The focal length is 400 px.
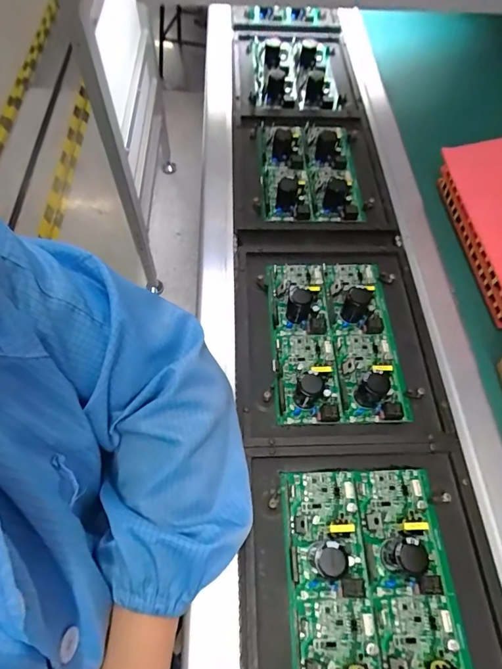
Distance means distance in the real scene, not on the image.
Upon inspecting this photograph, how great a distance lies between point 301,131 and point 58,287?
0.535m

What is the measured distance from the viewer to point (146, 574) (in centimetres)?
31.5

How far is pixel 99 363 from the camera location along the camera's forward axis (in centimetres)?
30.1

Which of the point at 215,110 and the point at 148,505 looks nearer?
the point at 148,505

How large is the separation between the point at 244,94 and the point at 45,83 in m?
1.801

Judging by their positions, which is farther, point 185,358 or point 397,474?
point 397,474

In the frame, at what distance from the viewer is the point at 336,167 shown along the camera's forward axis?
2.088 ft

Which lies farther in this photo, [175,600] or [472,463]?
[472,463]

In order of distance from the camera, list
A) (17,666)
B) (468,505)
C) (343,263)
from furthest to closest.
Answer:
(343,263), (468,505), (17,666)

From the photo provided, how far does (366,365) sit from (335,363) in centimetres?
3.7

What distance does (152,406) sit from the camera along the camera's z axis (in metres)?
0.334

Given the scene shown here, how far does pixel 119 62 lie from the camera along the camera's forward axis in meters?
1.090

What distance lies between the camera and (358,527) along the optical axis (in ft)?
1.273

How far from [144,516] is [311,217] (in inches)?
17.75

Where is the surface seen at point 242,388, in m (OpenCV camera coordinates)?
(-0.009, 0.060, 0.449)

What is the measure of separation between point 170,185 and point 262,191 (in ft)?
3.967

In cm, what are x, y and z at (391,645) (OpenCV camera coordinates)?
(12.2, 26.9, 34.4)

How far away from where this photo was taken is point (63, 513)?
0.829 feet

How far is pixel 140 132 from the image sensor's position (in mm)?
1173

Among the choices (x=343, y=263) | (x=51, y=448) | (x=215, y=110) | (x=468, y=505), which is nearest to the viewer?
(x=51, y=448)

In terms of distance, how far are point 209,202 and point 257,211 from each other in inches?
4.30

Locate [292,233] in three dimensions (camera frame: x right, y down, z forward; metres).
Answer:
(0.059, -0.146, 0.575)

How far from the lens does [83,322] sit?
290 millimetres
